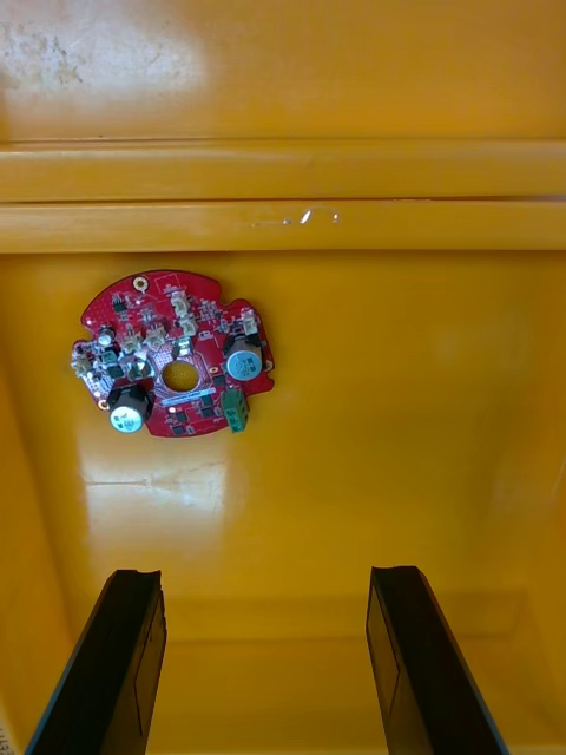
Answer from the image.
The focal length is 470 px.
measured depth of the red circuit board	20.8 cm
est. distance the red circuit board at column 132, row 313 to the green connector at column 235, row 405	6.4 cm
